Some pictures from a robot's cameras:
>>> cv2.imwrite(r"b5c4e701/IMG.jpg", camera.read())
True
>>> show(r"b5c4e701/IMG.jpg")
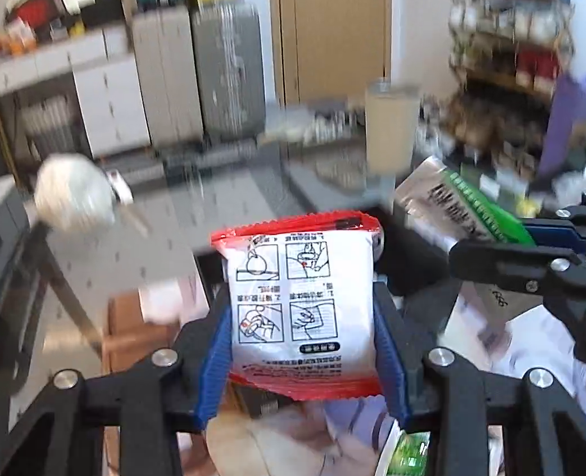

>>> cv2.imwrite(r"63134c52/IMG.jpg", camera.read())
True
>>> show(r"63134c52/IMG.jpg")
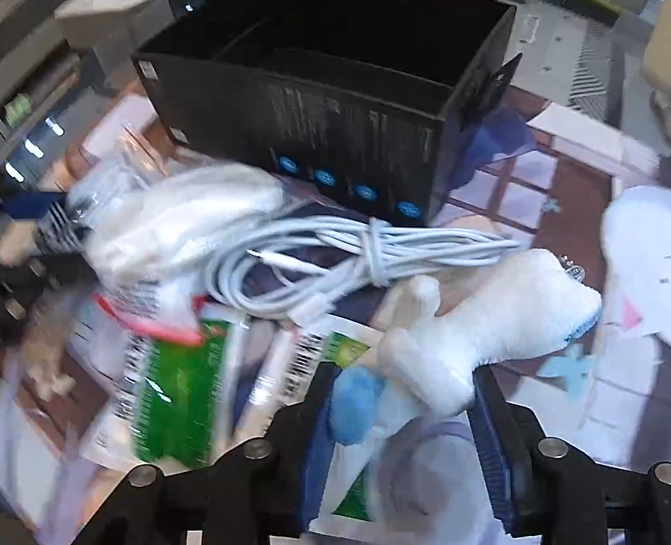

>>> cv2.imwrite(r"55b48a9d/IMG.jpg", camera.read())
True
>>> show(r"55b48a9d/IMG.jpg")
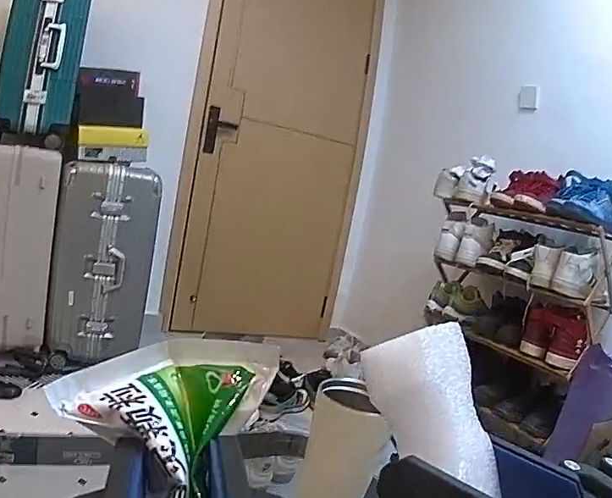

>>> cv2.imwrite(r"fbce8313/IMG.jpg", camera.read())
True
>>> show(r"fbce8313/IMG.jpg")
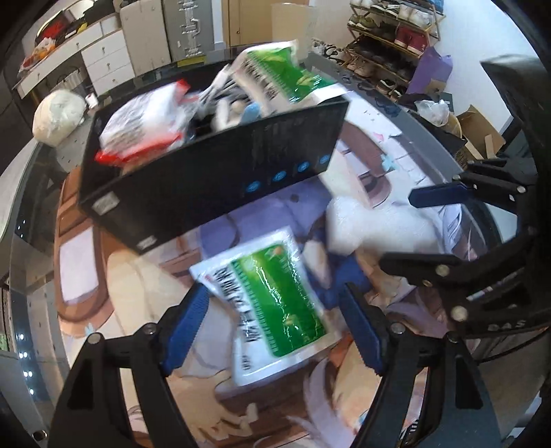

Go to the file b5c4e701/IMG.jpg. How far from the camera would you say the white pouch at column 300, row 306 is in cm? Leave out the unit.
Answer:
10.8
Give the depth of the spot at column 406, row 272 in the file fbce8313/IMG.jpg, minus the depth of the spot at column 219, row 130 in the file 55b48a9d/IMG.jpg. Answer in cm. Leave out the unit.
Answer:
-219.3
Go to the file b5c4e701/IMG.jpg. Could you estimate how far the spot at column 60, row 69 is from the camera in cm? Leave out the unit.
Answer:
127.5
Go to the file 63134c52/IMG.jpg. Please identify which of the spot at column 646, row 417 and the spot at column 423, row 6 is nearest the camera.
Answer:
spot at column 646, row 417
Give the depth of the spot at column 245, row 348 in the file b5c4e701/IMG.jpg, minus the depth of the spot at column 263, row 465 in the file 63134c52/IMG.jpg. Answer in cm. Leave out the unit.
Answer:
2.9
